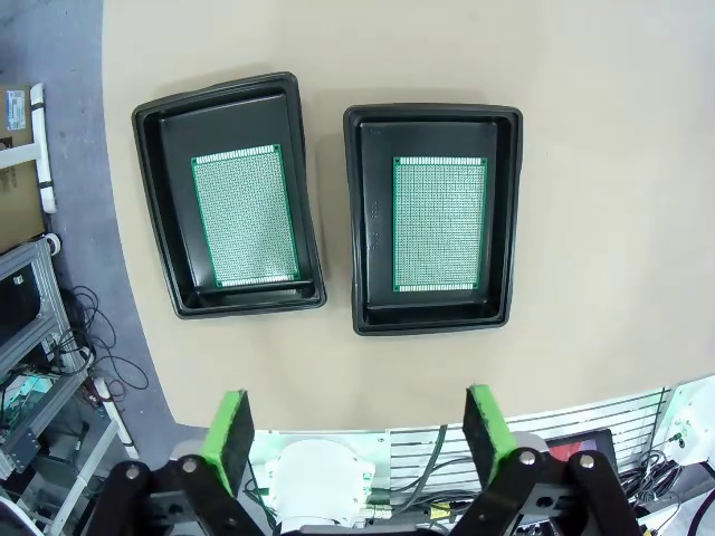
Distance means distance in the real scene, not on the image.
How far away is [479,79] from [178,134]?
0.256 m

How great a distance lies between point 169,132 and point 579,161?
1.189 ft

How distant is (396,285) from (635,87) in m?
0.304

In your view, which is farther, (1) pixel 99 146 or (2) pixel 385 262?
(1) pixel 99 146

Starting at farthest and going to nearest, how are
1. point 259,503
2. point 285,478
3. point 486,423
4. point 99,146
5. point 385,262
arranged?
point 99,146 > point 259,503 > point 285,478 > point 385,262 > point 486,423

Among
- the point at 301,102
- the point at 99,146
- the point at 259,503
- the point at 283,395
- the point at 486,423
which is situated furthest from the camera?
the point at 99,146

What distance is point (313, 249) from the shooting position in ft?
1.056

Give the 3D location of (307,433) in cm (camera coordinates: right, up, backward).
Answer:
(-7.8, -25.5, -59.7)

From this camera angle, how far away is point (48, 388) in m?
1.417

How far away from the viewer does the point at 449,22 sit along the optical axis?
0.276m

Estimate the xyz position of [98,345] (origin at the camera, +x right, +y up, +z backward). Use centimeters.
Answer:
(-109.5, -31.0, -144.1)

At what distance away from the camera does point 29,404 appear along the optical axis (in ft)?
4.261

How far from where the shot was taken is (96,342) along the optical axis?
143.5 centimetres

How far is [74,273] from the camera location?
131.2cm

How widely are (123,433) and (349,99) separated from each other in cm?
196.5

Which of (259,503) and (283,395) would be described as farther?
(259,503)

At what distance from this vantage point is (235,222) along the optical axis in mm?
337

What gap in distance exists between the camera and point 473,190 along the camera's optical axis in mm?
328

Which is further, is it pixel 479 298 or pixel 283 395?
pixel 283 395

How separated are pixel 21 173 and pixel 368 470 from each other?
1462 mm

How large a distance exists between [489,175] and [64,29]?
4.993ft

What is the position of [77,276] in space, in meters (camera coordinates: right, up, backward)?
(-1.100, -0.016, -1.316)

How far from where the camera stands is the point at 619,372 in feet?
1.341
